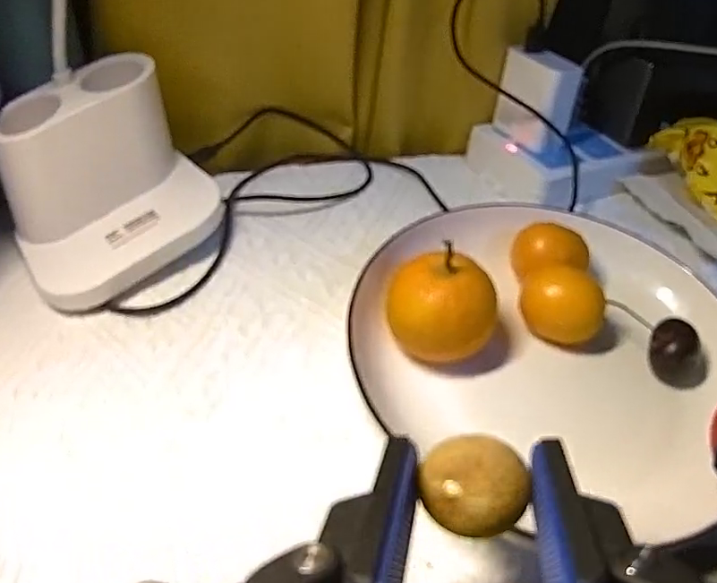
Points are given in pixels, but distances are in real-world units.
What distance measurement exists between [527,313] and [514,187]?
5.03 inches

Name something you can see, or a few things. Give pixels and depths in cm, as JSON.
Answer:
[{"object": "small brown-green round fruit", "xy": [475, 488], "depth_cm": 10.3}, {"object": "white plate", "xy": [565, 406], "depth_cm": 20.0}]

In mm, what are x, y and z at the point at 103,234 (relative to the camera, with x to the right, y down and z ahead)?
(-124, -28, 243)

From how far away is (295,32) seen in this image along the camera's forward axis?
273 mm

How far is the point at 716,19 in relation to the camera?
0.419 metres

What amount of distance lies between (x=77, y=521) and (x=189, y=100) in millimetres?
222

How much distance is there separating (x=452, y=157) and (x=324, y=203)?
104mm

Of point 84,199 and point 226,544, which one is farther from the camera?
point 84,199

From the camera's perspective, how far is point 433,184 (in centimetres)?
32.8

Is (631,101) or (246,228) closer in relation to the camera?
(246,228)

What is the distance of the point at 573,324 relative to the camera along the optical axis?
20.8 centimetres

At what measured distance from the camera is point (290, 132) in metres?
0.332

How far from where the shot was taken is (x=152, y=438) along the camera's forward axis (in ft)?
0.607

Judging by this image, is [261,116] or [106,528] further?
[261,116]

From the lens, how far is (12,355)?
0.204 metres

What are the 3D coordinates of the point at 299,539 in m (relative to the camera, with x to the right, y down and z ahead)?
(-0.021, 0.078, 0.162)

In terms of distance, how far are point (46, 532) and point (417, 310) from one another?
0.509 ft

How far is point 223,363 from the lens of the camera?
21.4cm
